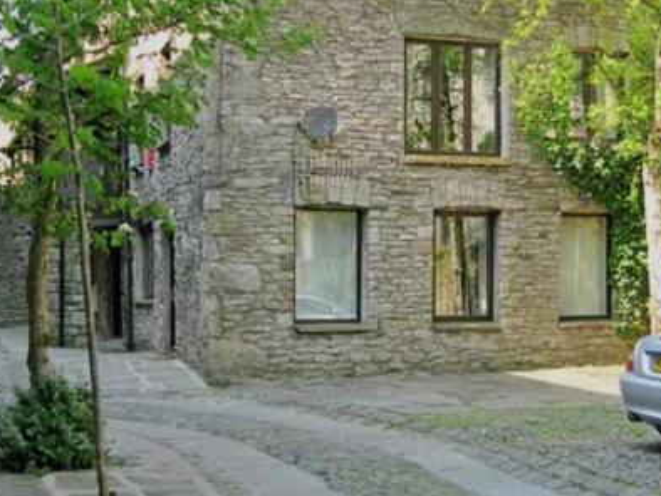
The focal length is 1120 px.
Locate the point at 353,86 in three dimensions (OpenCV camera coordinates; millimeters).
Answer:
(308, -2199, 15177)

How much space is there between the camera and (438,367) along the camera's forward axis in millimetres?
15735

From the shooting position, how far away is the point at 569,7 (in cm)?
1628

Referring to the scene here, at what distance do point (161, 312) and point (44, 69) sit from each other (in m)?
11.5

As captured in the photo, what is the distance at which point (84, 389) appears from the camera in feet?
28.1

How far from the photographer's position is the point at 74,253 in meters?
21.1

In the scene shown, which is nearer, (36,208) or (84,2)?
(84,2)

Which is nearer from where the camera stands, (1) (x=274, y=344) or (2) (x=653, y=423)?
(2) (x=653, y=423)

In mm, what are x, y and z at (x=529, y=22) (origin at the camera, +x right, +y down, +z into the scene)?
(2827, -3208, 15879)

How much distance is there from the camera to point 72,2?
6.66 m

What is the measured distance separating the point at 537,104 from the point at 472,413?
18.4ft

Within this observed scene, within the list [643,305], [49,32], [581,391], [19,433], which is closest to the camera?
[49,32]

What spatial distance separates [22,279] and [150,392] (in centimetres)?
1111

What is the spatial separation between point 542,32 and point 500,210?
2.67 meters

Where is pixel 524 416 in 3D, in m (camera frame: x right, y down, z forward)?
(2.00, 1.74, 11.67)

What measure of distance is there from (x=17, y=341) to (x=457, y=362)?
8.97 metres

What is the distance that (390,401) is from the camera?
42.8 ft

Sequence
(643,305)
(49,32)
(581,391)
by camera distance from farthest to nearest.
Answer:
(643,305), (581,391), (49,32)

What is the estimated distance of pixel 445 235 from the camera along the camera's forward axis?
16.0 m

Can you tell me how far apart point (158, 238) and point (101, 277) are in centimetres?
436

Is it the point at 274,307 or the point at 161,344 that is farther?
the point at 161,344

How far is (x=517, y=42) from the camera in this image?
620 inches

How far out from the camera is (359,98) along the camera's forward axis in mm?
15223
